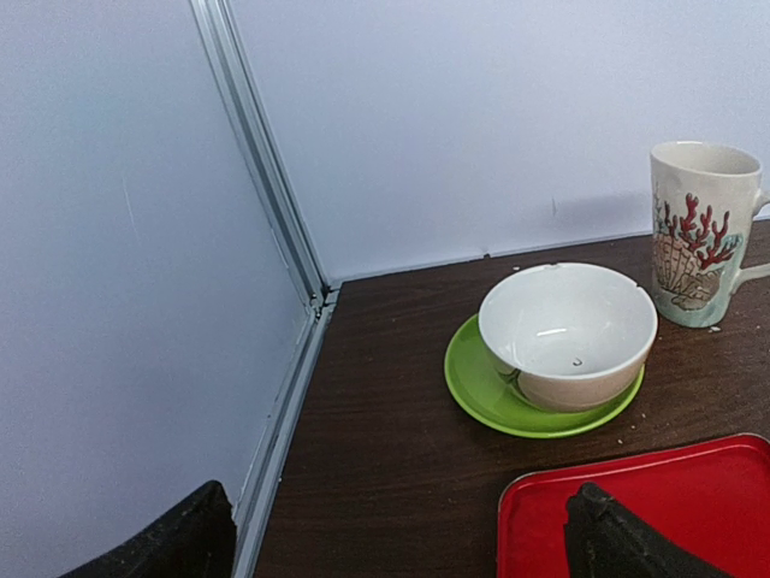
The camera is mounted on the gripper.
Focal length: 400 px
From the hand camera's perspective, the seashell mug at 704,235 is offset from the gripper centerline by 1.4 inches up.
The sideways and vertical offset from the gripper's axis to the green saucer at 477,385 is 2.3 inches right and 3.5 inches down.
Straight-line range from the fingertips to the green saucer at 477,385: 8.0 inches.
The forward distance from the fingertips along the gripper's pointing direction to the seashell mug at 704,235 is 6.6 inches.
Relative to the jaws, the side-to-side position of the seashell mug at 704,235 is 8.7 inches right.
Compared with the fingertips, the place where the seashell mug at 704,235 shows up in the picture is higher.
